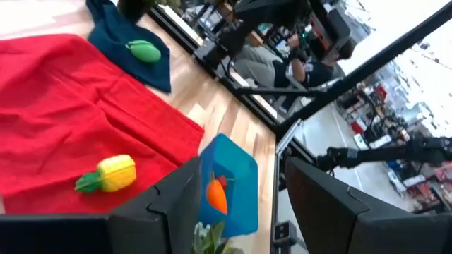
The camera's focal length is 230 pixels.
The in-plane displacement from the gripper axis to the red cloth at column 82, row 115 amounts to 246 millimetres left and 49 millimetres down.
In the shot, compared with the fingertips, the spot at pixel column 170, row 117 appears higher.
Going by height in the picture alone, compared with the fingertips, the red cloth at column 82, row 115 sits higher.
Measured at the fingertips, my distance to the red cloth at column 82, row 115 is 358 millimetres.
